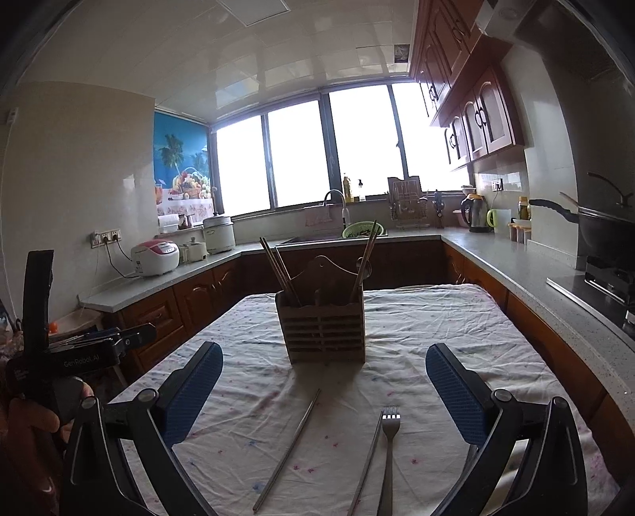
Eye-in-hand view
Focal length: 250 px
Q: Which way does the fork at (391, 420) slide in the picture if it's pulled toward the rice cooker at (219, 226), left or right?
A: left
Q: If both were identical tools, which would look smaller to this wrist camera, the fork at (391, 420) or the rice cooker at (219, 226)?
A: the rice cooker
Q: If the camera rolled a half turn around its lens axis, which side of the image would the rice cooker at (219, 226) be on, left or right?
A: right
